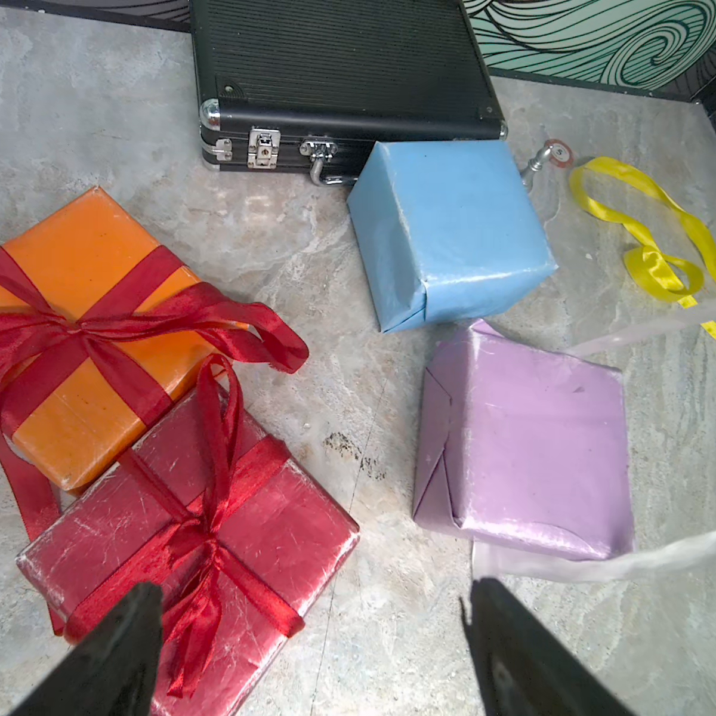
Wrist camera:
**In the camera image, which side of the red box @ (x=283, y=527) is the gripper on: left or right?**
right

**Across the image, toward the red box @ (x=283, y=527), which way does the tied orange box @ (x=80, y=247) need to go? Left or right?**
right

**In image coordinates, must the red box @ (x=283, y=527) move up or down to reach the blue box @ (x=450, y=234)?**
up

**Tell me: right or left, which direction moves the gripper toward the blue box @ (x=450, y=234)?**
right

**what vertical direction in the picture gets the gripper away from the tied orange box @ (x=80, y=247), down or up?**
down

